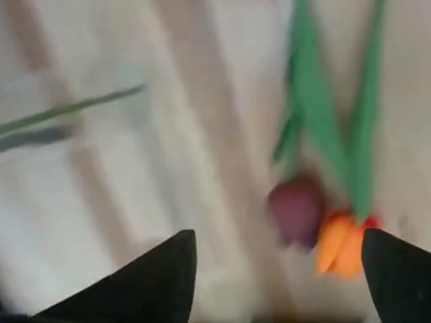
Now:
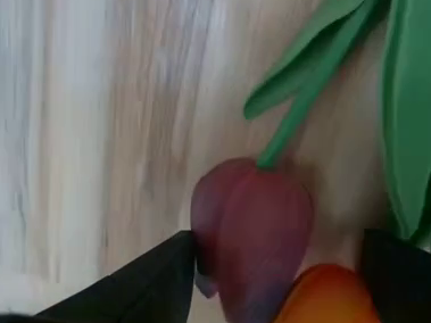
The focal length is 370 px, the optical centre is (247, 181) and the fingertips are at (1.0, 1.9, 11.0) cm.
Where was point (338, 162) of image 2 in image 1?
[321, 163]
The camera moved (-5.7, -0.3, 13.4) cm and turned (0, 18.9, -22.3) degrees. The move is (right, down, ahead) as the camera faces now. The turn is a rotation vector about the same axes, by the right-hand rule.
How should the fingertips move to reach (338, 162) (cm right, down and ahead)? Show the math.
Same point in image 1: (321, 163)
Lens distortion: small
Corrected for the turn = (321, 163) rotated by (0, -18.9, 22.3) degrees = (202, 169)
Shift in x = 202 - 338 = -136 px
Pixels from centre = 202 - 247 = -45 px
Depth = (focal length × move right - pixels from centre × move ahead) / shift = (370 × (-5.7) - (-45) × 13.4) / (-136) = (-2109 - (-603)) / (-136) = -1506 / (-136) = 11.1 cm
Right of the camera = (x - centre x) × depth / focal length = (338 - 247) × 11.1 / 370 = 2.7 cm
Down from the camera = (y - centre y) × depth / focal length = (162 - 181) × 11.1 / 370 = -0.6 cm
From the fingertips = (right, down, depth) - fingertips = (2.7, -0.6, 11.1) - (1.0, 1.9, 11.0) = (1.7, -2.5, 0.1) cm
Between the fingers? no
